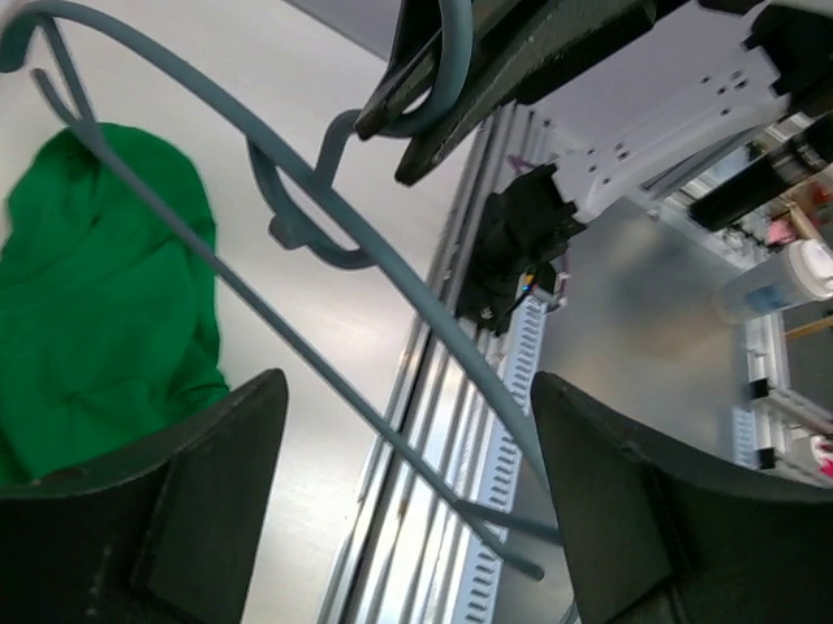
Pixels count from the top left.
* **jaw tips to the t-shirt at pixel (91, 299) forward along the gripper's axis:** 7.3 in
* **lateral correction for the t-shirt:** Left
